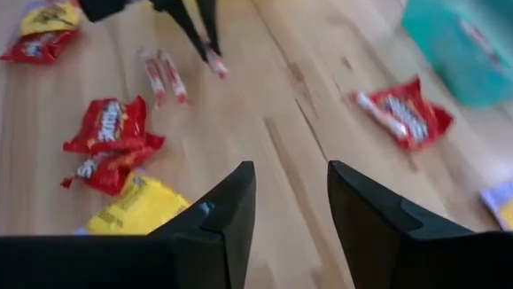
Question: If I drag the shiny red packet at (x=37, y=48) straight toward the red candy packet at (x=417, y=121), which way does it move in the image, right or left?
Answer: Right.

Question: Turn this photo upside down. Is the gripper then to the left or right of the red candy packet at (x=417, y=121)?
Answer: Right.

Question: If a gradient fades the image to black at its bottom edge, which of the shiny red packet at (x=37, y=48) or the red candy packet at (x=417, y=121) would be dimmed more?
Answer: The red candy packet.

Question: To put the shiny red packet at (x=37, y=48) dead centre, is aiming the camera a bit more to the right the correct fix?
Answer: No.

